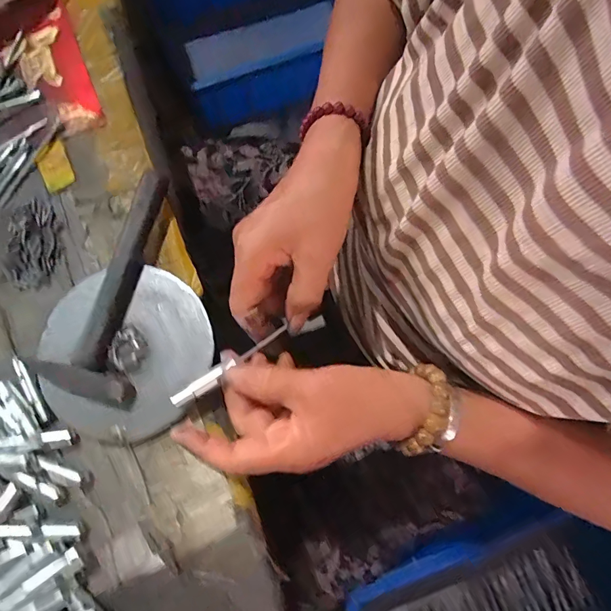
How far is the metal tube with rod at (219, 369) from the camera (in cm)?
29.5
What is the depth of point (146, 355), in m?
0.29
